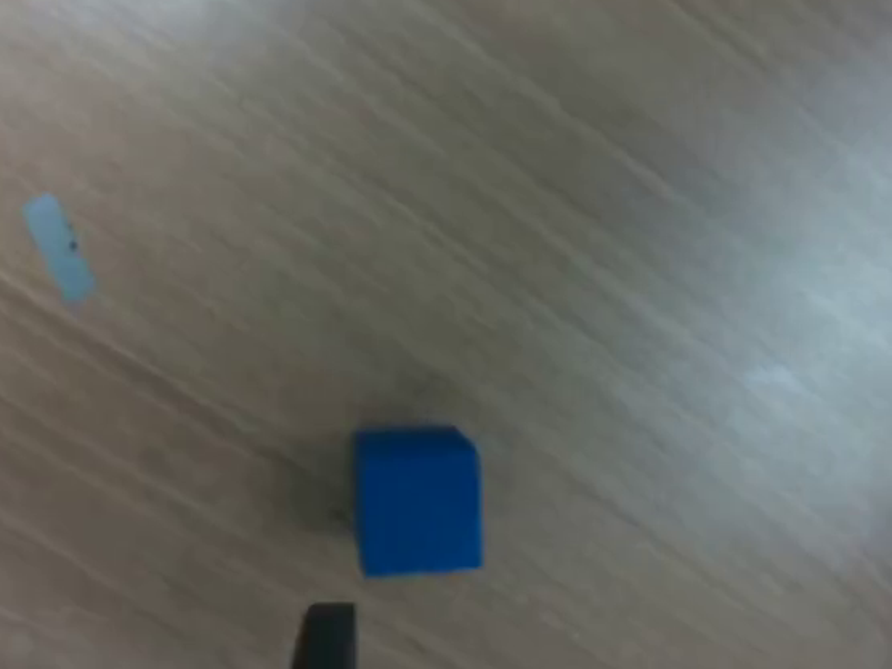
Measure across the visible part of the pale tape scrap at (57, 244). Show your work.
Actual size ≈ 2.4 cm
Opposite edges: (34, 198), (84, 297)
Size in the image = √((84 − 34)² + (297 − 198)²) = 111 px
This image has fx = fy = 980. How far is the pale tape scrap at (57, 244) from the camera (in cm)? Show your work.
Depth = focal length × actual size ÷ size in the image = 980 × 2.4 ÷ 111 = 21.2 cm
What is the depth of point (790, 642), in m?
0.253
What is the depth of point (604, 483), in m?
0.241
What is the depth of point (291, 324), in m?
0.225
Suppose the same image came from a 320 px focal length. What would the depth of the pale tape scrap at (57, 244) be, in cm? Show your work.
Depth = focal length × actual size ÷ size in the image = 320 × 2.4 ÷ 111 = 6.9 cm
